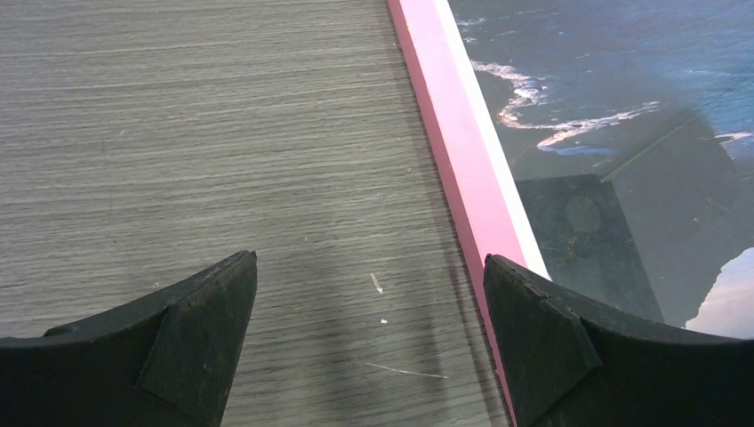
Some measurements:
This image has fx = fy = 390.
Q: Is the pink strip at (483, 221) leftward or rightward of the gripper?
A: Right
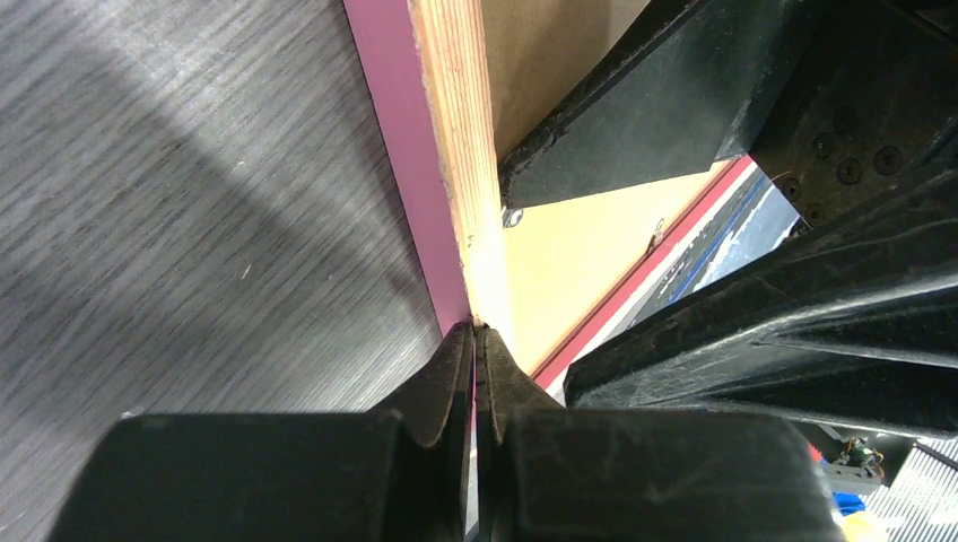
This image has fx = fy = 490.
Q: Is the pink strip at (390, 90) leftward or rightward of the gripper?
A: Left
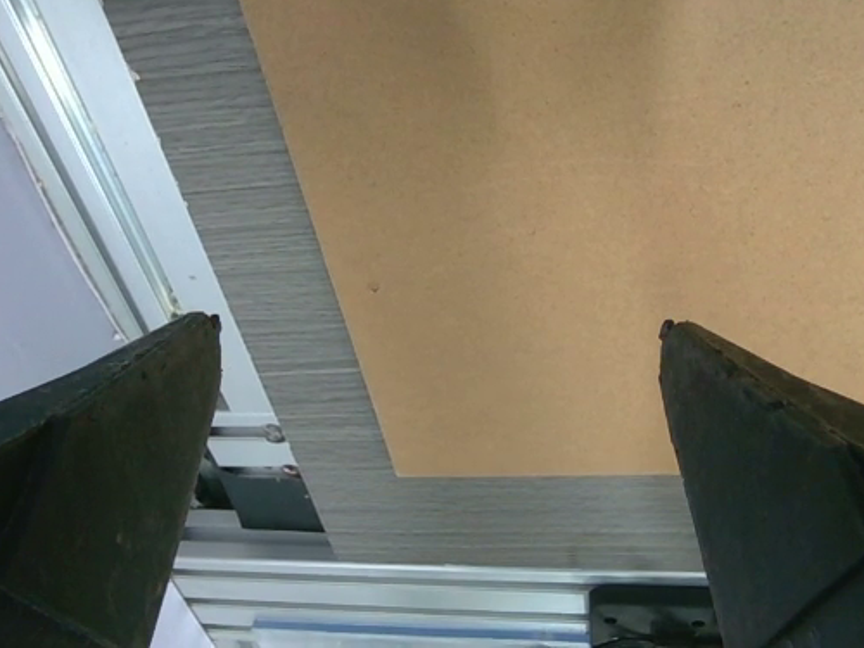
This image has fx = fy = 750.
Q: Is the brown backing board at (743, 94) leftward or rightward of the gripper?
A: Right
